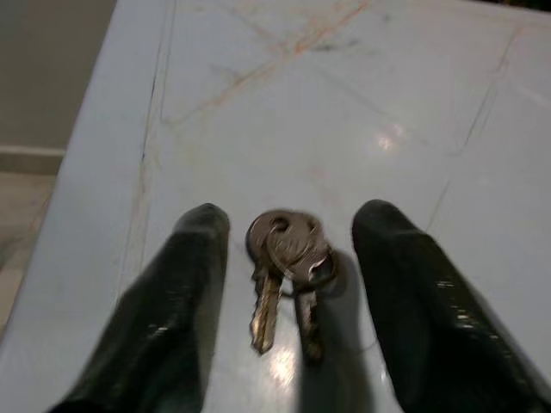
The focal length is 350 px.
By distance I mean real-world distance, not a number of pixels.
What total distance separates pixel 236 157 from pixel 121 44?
0.093 m

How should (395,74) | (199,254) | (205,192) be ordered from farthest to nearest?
(395,74) > (205,192) > (199,254)

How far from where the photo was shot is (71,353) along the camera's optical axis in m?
0.087

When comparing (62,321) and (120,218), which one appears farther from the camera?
(120,218)

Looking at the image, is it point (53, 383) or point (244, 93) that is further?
point (244, 93)

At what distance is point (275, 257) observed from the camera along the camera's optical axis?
109 millimetres

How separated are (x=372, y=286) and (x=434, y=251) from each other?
0.026 metres

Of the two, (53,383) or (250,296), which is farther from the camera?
(250,296)

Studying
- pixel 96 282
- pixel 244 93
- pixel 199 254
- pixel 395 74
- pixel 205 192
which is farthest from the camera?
pixel 395 74

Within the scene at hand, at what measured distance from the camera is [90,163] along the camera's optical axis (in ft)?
0.413

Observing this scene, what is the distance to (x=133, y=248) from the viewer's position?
0.355 ft

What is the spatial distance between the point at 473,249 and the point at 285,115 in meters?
0.097

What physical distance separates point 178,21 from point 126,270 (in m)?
0.154

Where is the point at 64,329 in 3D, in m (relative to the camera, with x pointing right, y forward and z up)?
(-0.055, 0.091, -0.034)

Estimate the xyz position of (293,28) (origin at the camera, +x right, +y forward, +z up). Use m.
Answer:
(0.012, 0.214, 0.108)

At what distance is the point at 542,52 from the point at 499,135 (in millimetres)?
137

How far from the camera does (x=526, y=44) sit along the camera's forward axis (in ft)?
0.866

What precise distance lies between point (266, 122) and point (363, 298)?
0.088 metres

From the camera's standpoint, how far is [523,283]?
0.125 m

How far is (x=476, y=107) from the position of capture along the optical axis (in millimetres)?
196

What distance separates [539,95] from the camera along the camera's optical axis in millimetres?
217

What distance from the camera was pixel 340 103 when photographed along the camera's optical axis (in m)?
0.176

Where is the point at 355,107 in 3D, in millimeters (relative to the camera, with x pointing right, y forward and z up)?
(41, 175, 48)
